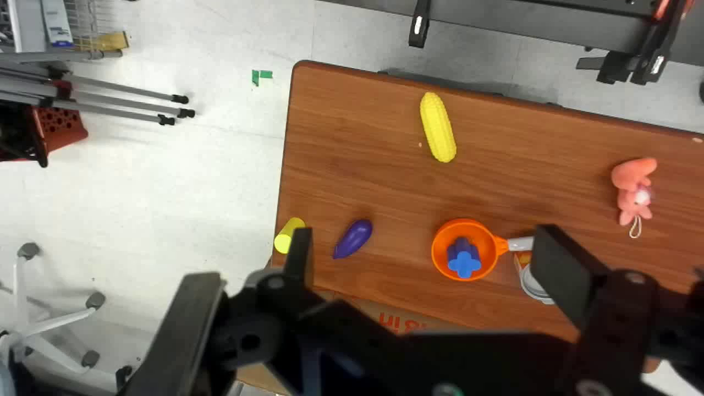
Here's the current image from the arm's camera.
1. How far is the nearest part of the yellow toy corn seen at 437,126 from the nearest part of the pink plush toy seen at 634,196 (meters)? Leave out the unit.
0.195
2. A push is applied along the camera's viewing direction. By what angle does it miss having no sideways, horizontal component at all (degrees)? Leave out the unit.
24
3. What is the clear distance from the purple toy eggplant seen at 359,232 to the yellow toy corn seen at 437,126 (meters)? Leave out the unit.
0.138
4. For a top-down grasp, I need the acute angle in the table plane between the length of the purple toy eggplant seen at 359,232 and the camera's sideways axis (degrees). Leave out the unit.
51
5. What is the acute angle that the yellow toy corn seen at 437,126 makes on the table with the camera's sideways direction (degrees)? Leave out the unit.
68
